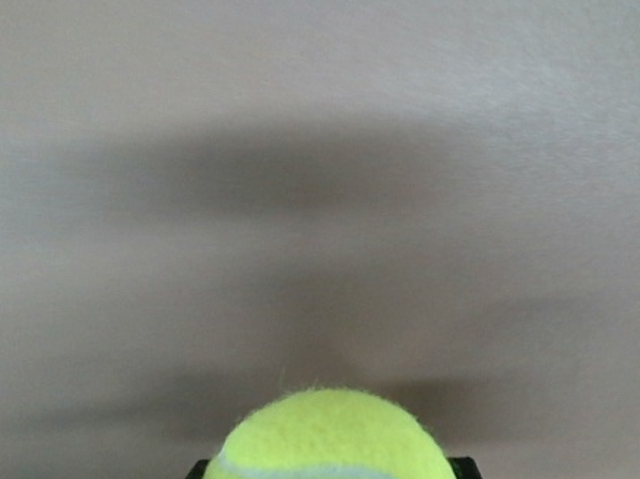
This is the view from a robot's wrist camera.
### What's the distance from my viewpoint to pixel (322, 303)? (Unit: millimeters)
Around 201 mm

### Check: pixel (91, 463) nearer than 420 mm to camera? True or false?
True

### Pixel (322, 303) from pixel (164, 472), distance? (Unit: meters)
Around 0.094 m

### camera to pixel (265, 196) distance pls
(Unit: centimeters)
Around 19.8 cm

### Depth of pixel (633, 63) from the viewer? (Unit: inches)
Around 6.9 in

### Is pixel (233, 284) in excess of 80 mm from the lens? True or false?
True

